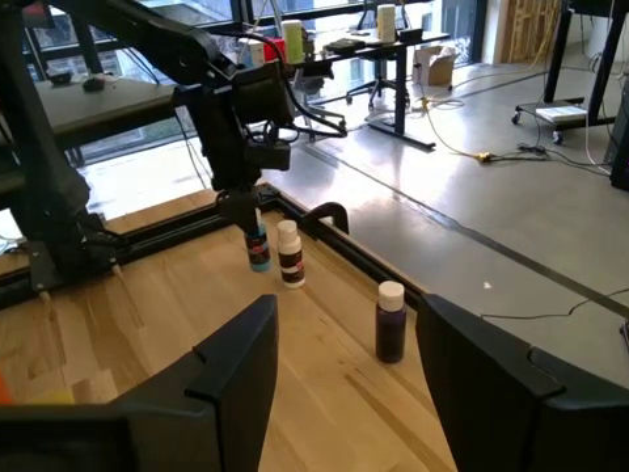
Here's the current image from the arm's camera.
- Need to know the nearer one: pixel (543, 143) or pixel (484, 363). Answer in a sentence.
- The nearer one is pixel (484, 363).
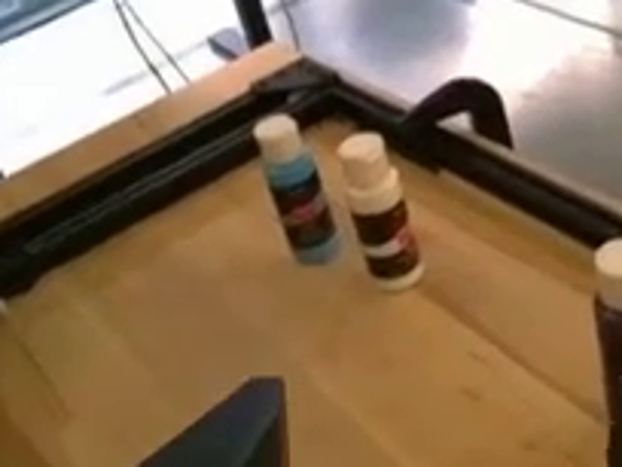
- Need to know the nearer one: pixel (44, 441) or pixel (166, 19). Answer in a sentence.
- The nearer one is pixel (44, 441).
